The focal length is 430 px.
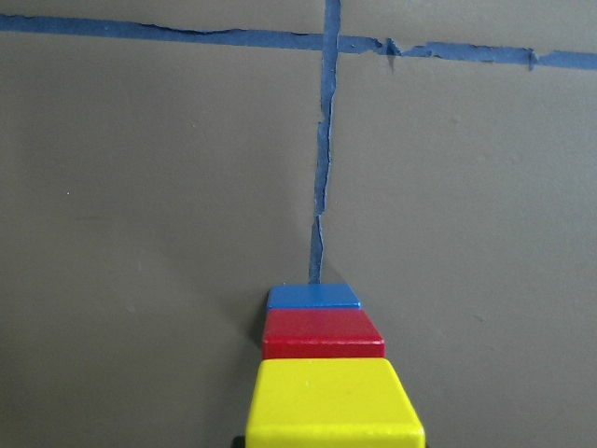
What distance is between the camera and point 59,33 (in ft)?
0.85

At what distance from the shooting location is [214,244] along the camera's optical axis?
0.27 metres

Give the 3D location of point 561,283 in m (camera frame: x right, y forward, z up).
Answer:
(0.170, 0.280, -0.037)

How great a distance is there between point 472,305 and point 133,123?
241 millimetres

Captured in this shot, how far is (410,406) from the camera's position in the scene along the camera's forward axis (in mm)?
135

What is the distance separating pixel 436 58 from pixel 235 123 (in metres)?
0.13

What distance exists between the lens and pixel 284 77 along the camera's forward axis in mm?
265

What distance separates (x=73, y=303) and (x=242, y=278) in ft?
0.35

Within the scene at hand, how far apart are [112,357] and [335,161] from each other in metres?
0.19

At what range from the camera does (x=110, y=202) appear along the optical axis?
0.878 ft

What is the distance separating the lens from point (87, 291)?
0.27 meters

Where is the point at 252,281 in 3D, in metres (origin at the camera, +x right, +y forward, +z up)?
(-0.029, 0.274, -0.035)

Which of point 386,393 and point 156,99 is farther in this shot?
point 156,99

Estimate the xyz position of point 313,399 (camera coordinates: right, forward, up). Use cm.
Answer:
(0.5, 13.9, -5.5)

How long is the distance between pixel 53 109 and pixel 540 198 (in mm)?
307

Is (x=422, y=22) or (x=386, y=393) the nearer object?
(x=386, y=393)

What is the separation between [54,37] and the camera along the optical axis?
0.26 metres

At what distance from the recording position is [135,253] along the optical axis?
0.27m

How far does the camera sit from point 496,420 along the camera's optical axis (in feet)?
0.94

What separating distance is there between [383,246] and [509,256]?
0.267ft
